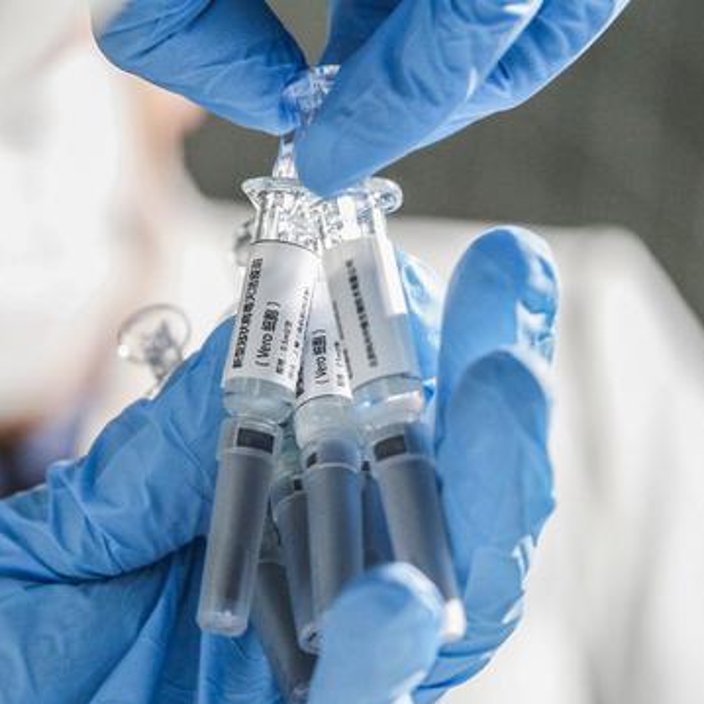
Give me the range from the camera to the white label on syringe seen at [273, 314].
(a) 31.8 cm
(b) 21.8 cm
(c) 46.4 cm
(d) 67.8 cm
(a) 31.8 cm
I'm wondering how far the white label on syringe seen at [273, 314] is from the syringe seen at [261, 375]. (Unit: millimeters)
11 mm
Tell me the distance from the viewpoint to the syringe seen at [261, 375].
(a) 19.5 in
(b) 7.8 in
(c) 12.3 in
(c) 12.3 in
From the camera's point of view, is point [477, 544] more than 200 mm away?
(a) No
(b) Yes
(b) Yes
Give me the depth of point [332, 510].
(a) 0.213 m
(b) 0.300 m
(b) 0.300 m
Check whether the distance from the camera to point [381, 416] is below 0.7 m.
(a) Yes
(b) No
(a) Yes
